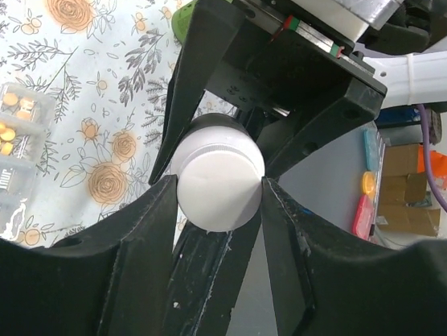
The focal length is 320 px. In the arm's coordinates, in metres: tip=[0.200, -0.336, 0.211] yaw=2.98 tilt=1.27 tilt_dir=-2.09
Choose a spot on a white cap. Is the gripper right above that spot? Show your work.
White cap: pixel (219, 183)
Going straight down, the gripper lands at: (219, 183)
Error right in the picture ≈ -0.002 m
Error up in the picture ≈ 0.000 m
Picture right, in the arm's axes = (cos(yaw), sin(yaw)) = (cos(2.98), sin(2.98)) = (-0.987, 0.161)
Picture up, in the arm's axes = (-sin(yaw), cos(yaw)) = (-0.161, -0.987)
Move = error right * picture right + error up * picture up = -0.002 * (-0.987, 0.161) + 0.000 * (-0.161, -0.987) = (0.002, 0.000) m
Target = tip + move = (0.200, -0.336) + (0.002, 0.000) = (0.202, -0.336) m
Distance to move = sqrt(0.002^2 + 0.000^2) = 0.002 m
Lined up (within 0.02 m)? 0.002 < 0.02, so yes
